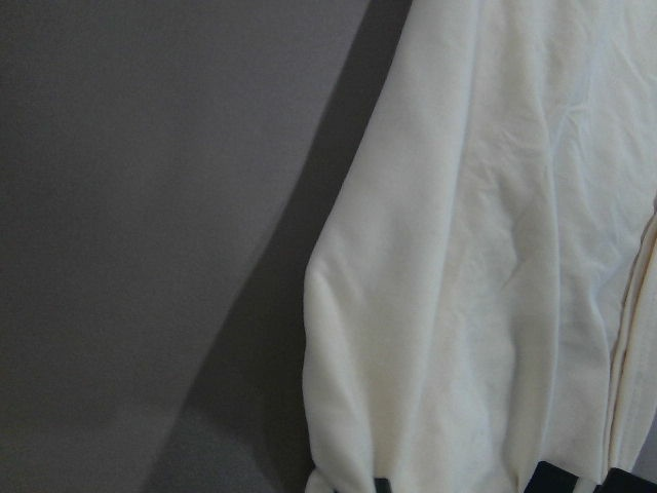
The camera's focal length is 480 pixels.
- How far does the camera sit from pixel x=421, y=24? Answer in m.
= 0.194
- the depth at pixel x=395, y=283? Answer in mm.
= 169
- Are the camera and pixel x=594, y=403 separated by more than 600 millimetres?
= Nope
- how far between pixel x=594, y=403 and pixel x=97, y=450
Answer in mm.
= 255
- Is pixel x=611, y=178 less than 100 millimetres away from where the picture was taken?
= Nope
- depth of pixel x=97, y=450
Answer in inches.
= 6.0
